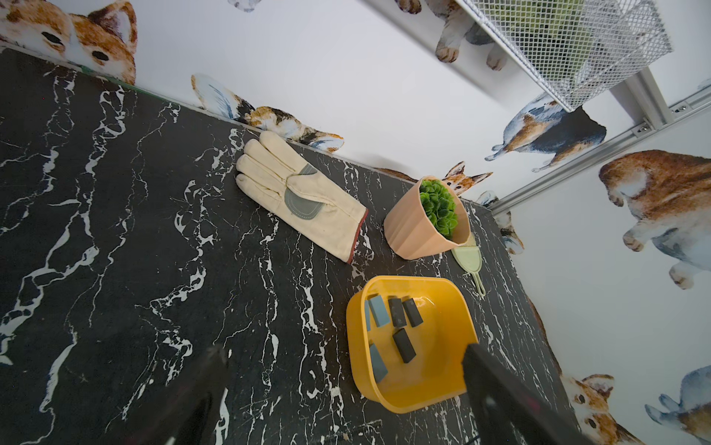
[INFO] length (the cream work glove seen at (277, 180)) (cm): 24
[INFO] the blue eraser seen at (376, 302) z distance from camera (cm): 42
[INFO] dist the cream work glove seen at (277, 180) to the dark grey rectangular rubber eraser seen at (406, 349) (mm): 342
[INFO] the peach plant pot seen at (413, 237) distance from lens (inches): 18
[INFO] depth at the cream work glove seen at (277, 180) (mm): 424
